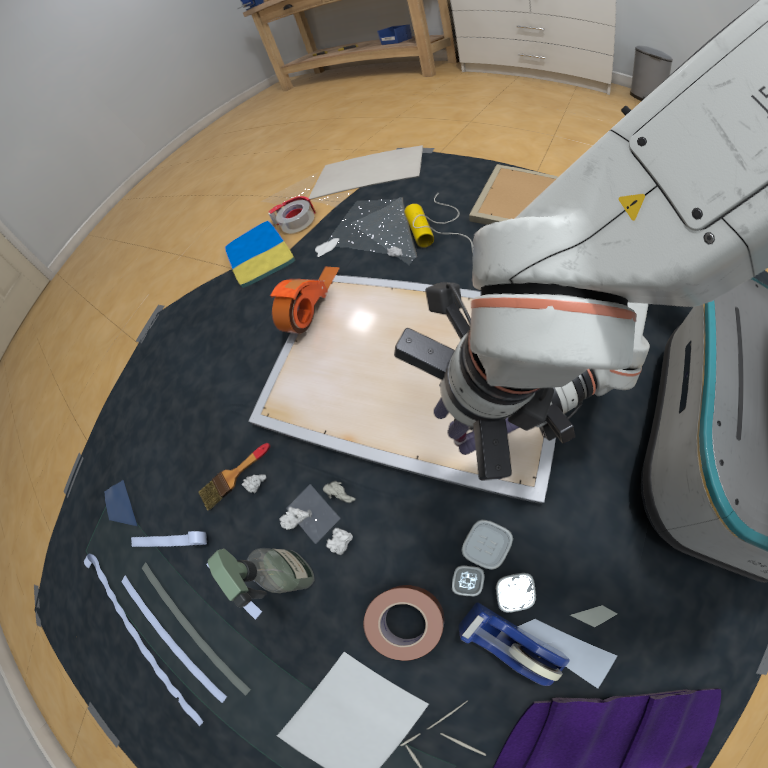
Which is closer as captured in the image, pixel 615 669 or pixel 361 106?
pixel 615 669

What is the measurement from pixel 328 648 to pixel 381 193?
1.268 metres

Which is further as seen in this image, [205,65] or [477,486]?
[205,65]

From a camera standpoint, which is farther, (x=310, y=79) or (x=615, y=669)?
(x=310, y=79)

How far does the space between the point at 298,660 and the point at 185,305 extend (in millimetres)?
1076

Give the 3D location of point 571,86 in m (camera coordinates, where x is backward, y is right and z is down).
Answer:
(-1.412, 1.162, -1.844)

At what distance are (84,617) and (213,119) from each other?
3.602m

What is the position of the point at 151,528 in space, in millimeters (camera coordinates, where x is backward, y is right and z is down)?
(-700, -583, 362)

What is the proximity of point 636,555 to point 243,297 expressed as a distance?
45.89 inches

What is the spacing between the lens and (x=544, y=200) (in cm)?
12.9

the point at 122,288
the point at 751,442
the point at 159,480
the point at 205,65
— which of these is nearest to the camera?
the point at 751,442

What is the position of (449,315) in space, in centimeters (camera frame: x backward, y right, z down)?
(-29.6, 5.6, -5.9)

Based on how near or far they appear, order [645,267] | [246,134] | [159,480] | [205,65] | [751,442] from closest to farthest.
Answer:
[645,267] < [751,442] < [159,480] < [246,134] < [205,65]

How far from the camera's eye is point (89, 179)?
168.3cm

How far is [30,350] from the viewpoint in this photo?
4.441 ft

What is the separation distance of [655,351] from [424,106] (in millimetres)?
1636

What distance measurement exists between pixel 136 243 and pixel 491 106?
195.0 cm

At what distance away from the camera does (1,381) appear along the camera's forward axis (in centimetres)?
136.7

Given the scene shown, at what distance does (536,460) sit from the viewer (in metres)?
0.587

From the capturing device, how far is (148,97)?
1.708m

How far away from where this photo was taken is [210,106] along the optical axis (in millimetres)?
2222

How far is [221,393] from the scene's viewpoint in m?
0.832

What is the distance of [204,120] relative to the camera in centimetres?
224.9
